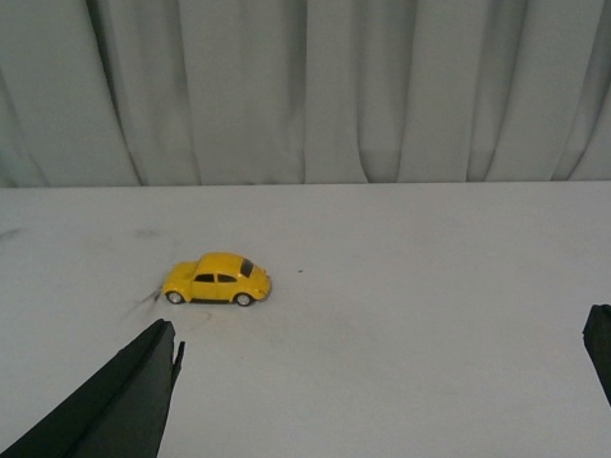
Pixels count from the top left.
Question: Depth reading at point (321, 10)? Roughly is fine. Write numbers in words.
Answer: fifty-three centimetres

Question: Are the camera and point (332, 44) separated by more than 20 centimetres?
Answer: yes

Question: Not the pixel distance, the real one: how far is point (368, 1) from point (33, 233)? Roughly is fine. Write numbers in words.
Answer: forty-eight centimetres

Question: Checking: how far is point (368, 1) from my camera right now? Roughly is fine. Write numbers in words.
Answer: fifty-four centimetres

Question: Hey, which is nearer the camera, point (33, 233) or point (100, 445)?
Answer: point (100, 445)

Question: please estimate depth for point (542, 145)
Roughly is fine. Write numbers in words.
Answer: sixty-two centimetres

